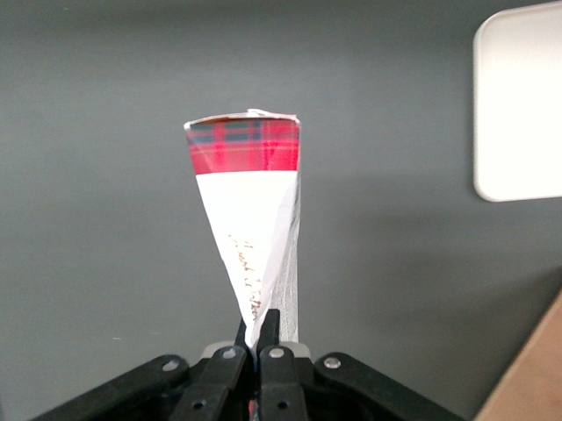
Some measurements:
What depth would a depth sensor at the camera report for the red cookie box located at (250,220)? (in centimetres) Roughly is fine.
It's 14 centimeters away.
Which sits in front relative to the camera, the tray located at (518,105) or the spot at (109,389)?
the spot at (109,389)
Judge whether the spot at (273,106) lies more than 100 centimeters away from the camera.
no
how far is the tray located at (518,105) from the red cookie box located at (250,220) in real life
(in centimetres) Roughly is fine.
Roughly 53 centimeters.
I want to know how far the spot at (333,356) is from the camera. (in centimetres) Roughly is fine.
It's roughly 11 centimeters from the lens.
